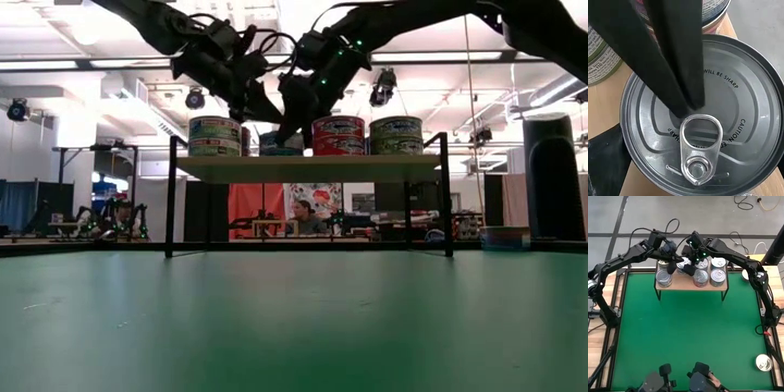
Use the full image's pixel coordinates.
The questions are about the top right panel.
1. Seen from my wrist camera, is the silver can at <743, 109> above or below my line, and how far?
up by 0.8 inches
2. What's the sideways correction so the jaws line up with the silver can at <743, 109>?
right by 0.6 inches
